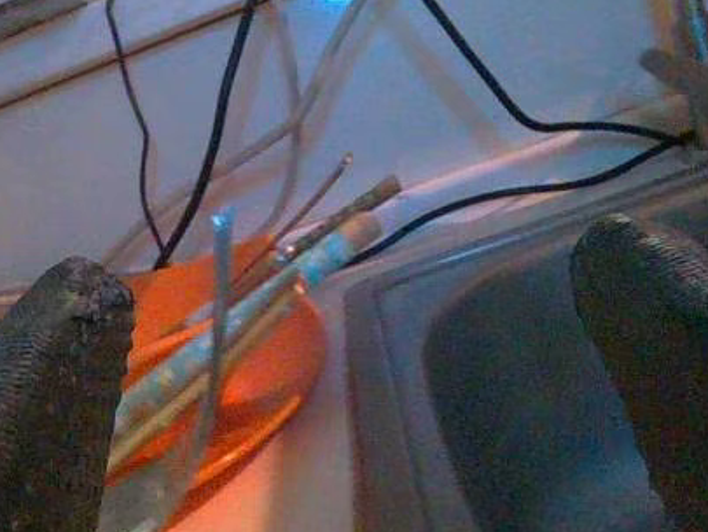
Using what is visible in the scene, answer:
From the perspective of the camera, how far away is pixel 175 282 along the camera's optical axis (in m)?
0.40

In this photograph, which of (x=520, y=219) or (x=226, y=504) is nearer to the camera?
(x=226, y=504)

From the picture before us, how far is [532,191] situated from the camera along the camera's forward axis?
0.49 metres

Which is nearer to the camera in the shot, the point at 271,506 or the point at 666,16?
the point at 271,506

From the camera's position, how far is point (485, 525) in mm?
222

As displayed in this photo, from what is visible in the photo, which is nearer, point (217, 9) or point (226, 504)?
point (226, 504)

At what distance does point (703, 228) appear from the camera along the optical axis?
40.8 cm

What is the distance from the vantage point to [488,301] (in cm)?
40.1

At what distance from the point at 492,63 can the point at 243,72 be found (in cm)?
16.8

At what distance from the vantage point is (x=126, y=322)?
0.307 ft

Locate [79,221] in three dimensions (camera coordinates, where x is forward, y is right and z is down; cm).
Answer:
(49.8, -19.9, -3.2)

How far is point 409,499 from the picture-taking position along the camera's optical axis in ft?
0.75

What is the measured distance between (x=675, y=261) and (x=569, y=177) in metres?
0.42

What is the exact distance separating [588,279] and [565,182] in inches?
15.72

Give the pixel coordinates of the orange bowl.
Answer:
(264, 375)

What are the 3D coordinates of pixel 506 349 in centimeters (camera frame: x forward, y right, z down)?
(40.0, 8.2, 4.5)

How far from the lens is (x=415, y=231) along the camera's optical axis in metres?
0.49

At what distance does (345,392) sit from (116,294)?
9.37 inches
